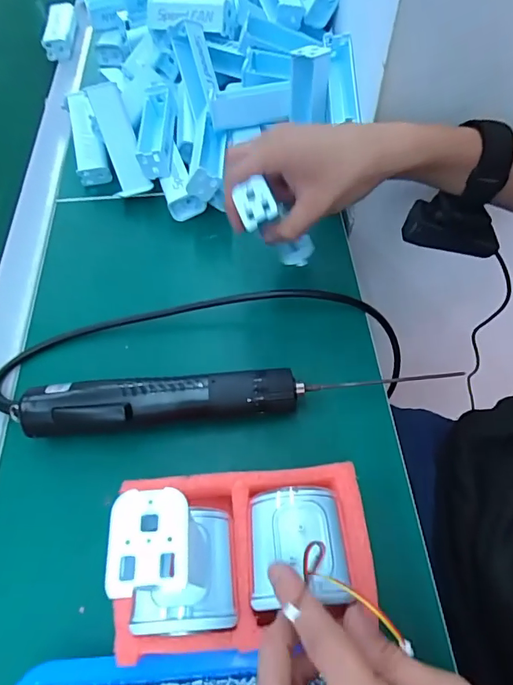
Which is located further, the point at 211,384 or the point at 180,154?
the point at 180,154

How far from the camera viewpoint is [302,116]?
436mm

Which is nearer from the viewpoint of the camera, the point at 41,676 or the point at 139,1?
the point at 41,676

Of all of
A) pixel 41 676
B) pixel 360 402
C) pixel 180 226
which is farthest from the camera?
pixel 180 226

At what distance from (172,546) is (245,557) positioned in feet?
0.398

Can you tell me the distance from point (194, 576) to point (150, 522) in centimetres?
9.4

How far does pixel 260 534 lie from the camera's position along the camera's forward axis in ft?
0.815

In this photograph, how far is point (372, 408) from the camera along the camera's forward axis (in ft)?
1.137

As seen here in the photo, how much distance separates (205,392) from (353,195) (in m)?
0.172

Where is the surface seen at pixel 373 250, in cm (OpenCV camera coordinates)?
(13.6, -10.8, 51.9)

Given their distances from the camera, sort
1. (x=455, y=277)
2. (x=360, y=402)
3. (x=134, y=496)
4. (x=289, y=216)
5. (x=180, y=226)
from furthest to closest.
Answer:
(x=455, y=277)
(x=180, y=226)
(x=360, y=402)
(x=289, y=216)
(x=134, y=496)

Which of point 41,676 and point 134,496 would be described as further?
point 41,676

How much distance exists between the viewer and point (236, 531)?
0.261 metres

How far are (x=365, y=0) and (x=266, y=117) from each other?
31.3 centimetres

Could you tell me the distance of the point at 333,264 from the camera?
43.3 cm

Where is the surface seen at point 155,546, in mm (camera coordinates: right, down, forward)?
(-33, 67, 147)

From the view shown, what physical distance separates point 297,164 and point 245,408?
173 millimetres

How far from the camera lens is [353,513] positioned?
0.266m

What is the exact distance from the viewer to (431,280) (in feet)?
1.788

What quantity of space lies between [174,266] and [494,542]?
370 mm

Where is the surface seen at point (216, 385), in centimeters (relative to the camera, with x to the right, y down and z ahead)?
(-2.9, 3.1, 32.2)

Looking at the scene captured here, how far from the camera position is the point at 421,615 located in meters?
0.254

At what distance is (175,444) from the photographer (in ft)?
1.088
